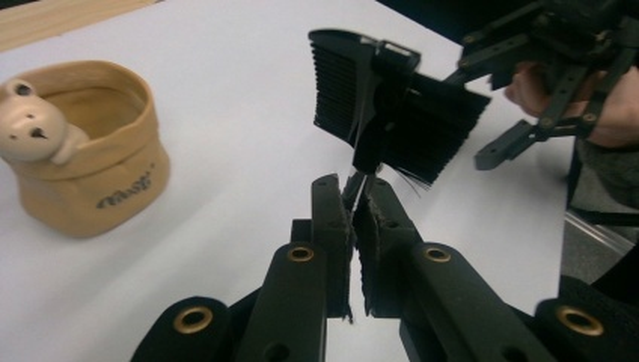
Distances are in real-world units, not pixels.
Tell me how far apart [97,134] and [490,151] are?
0.885 ft

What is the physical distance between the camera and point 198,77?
0.32 meters

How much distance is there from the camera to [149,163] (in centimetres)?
20.3

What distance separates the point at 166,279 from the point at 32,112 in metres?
0.12

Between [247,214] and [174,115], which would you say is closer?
[247,214]

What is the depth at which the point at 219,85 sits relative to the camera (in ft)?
1.05

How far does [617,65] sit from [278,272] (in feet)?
0.83

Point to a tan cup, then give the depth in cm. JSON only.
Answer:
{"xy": [91, 151], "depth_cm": 16.2}

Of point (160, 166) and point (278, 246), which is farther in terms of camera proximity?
point (278, 246)

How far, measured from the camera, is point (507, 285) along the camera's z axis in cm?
26.6

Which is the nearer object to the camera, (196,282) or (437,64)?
(196,282)

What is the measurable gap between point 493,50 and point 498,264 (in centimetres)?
17.3

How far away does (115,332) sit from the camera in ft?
0.61

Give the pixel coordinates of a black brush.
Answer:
[392, 113]

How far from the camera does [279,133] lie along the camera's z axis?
30.3 cm

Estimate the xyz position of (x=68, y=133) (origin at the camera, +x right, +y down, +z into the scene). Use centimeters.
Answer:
(-11.7, -2.2, 15.1)

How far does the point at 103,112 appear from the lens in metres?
0.22

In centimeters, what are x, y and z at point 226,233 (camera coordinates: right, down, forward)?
(-6.7, 3.7, 23.5)

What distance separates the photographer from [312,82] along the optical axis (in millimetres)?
359
